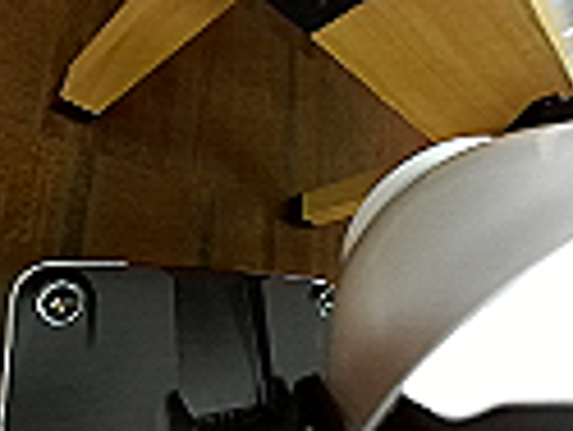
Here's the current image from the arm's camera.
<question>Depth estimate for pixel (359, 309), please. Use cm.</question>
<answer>11.6</answer>
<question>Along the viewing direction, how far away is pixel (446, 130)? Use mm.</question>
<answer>484</answer>
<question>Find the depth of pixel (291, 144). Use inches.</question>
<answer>53.6</answer>
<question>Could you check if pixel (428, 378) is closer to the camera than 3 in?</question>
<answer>No</answer>
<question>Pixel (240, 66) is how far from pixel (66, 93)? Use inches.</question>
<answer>23.9</answer>
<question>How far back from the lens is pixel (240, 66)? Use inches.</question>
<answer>49.9</answer>
